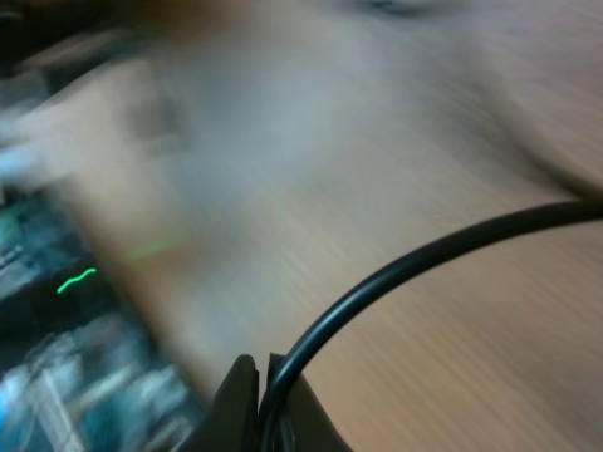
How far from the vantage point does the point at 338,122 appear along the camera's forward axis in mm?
146

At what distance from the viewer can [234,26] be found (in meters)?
0.16

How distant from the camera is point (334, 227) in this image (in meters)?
0.16

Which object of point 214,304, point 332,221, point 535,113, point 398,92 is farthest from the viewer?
point 214,304

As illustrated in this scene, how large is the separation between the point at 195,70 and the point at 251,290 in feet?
0.38

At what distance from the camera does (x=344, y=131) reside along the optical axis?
145 millimetres

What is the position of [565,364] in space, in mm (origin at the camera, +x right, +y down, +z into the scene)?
(74, 39, 121)

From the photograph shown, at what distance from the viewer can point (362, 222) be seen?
15.3cm

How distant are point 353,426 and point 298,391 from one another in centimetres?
14.4

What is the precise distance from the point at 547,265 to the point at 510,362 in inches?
1.42

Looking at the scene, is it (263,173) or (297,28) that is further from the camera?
(263,173)

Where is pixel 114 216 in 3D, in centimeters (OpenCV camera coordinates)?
(-15.7, -0.8, 33.0)

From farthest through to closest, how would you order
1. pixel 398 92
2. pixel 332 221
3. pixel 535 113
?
1. pixel 332 221
2. pixel 398 92
3. pixel 535 113

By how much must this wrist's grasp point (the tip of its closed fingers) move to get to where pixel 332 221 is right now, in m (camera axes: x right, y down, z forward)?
(0.020, -0.036, 0.069)

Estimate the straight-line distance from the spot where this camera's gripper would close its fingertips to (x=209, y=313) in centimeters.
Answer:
18.1

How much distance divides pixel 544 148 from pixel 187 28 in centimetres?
15.6

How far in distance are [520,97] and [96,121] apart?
11.16 inches

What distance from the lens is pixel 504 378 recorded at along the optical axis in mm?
136

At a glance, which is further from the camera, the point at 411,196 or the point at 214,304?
the point at 214,304

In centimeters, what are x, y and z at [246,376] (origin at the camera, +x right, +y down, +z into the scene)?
(-1.1, 2.9, 7.9)

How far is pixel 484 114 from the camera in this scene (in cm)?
11.3

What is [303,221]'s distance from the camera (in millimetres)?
175

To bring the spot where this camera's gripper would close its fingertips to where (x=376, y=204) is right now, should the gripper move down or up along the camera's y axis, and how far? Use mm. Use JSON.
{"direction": "up", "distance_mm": 42}

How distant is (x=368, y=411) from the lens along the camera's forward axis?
7.36 inches

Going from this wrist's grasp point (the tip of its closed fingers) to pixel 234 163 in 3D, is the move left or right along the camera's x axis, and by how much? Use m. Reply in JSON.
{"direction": "left", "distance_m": 0.024}

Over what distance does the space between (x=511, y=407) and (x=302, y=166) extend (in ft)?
0.36

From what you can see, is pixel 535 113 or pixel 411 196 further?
pixel 411 196
